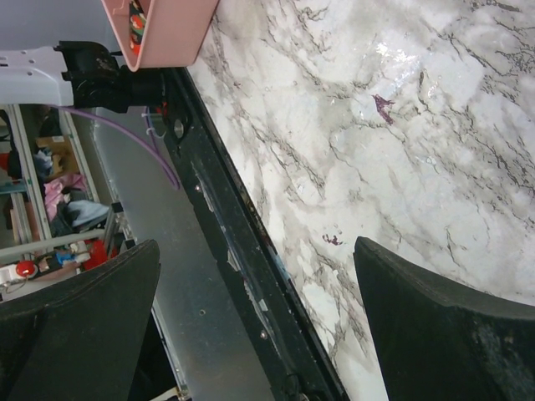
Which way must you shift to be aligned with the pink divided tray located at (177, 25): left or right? Left.
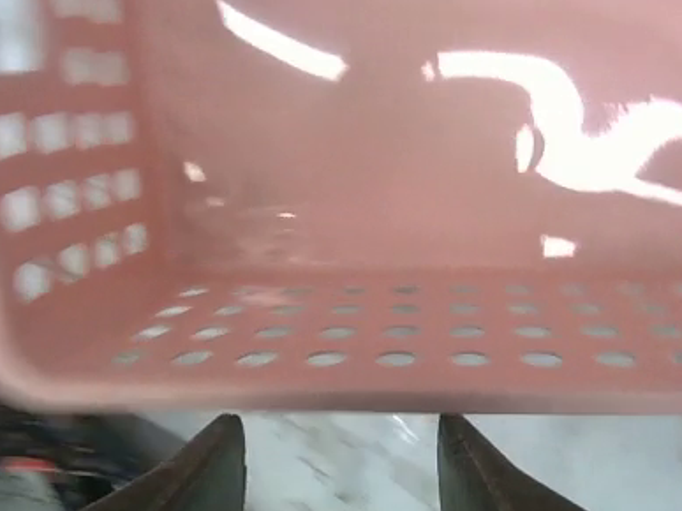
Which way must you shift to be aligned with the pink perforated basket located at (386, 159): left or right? Right.
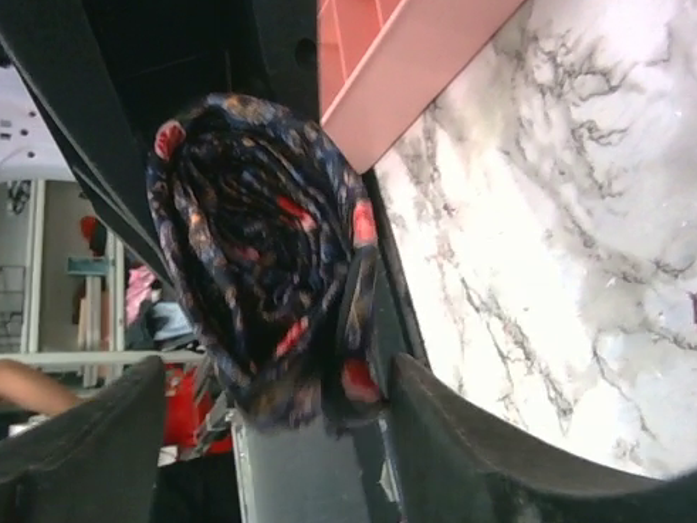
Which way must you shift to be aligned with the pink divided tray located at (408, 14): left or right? Right.
